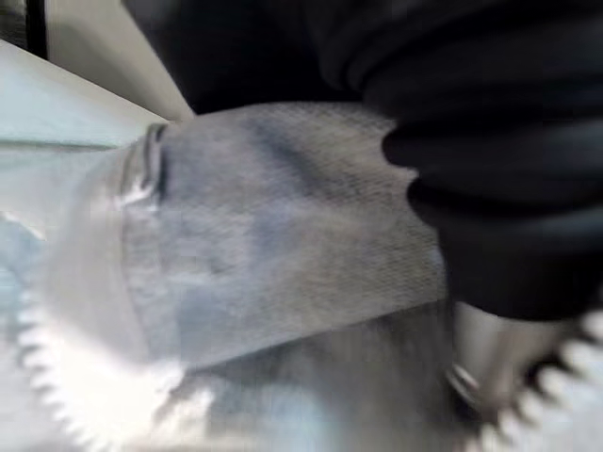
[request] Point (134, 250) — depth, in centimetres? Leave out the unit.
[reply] 10.2
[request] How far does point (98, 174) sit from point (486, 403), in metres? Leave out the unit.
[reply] 0.153
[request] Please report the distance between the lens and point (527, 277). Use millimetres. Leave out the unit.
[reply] 67
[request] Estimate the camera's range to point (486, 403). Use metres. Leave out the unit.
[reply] 0.081
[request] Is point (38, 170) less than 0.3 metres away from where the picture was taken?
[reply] Yep
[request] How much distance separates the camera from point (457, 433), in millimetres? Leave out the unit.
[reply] 87
